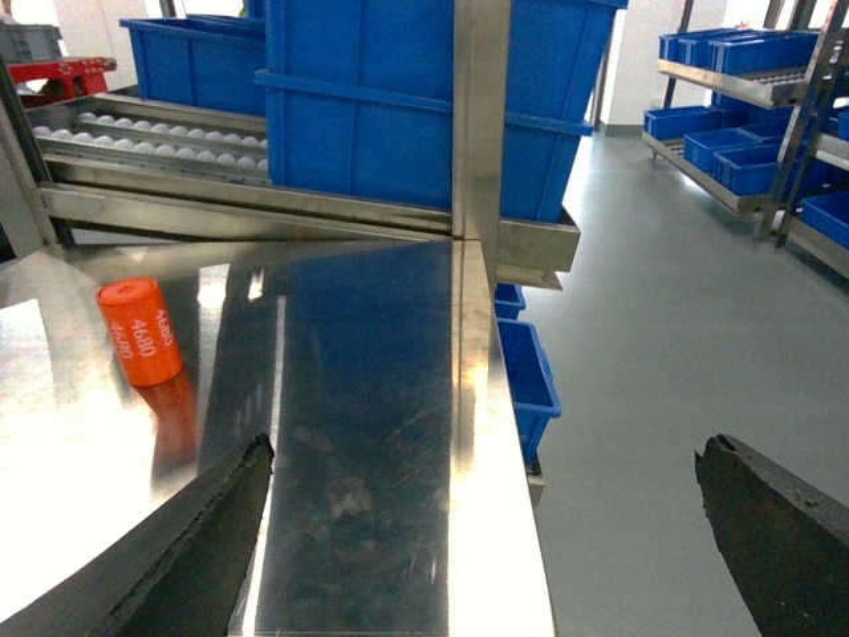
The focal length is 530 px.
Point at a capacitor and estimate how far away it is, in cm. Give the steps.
Position in the image: (139, 333)
Endpoints: (122, 280), (160, 383)
Span in the image = √((160 - 122)² + (383 - 280)²) = 110 px
Actual span ≈ 9.1 cm
Distance = focal length · actual span / span in the image = 530 · 9.1 / 110 = 43.8 cm
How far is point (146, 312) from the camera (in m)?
0.423
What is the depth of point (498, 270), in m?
0.842
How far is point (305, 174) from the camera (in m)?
0.802
